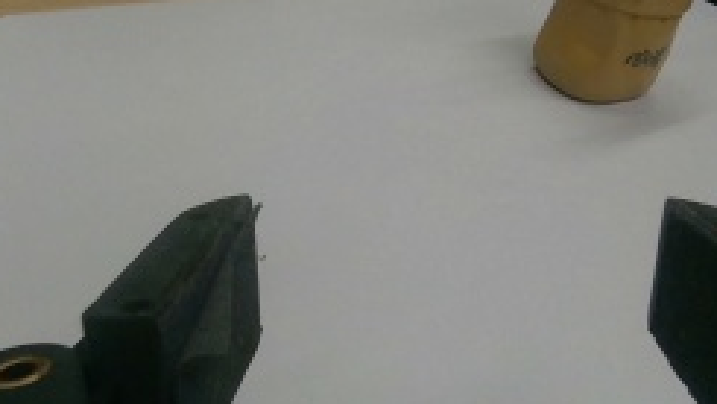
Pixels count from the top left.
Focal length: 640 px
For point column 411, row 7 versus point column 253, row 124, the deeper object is point column 411, row 7.
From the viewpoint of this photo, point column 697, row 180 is 346 mm away.
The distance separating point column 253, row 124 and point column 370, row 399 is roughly 166 mm.
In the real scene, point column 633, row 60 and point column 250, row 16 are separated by 245 mm, point to point.
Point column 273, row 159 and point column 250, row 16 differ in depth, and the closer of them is point column 273, row 159.
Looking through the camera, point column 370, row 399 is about 209 mm away.
